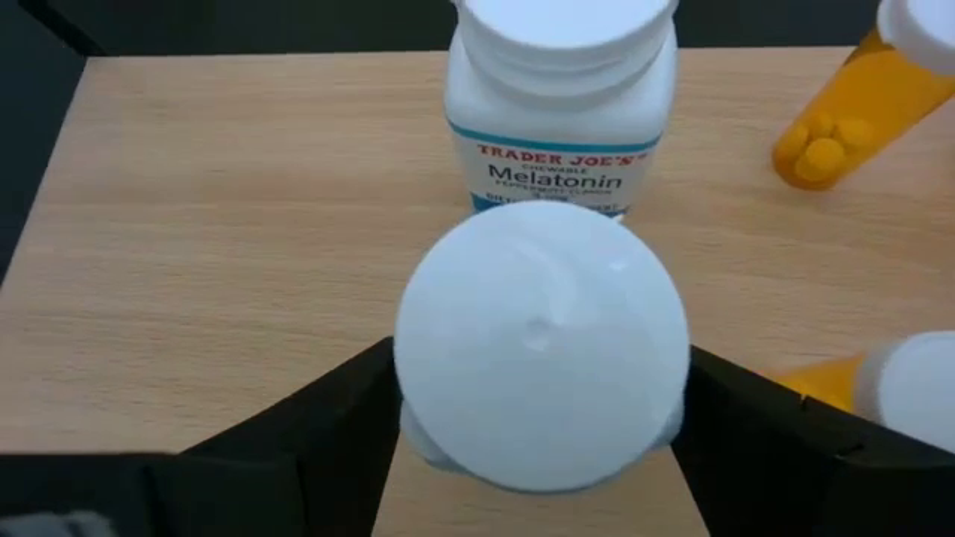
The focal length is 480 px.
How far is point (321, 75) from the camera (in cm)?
18.6
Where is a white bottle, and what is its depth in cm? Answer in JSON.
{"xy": [561, 64], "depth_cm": 8.1}
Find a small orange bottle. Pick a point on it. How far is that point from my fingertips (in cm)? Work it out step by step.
Where the fingertips would meet: at (527, 352), depth ≈ 10.9 cm
Small orange bottle: at (890, 84), depth ≈ 11.0 cm
Forward = object depth - fingertip depth = 11.0 - 10.9 = 0.1 cm
Right of the fingertips ≈ 8.4 cm
Down from the fingertips ≈ -6.2 cm
Total distance = √(forward² + right² + down²) = √(0.1² + 8.4² + (-6.2)²) = 10.4 cm
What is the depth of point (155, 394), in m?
0.15
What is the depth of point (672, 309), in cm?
6.7
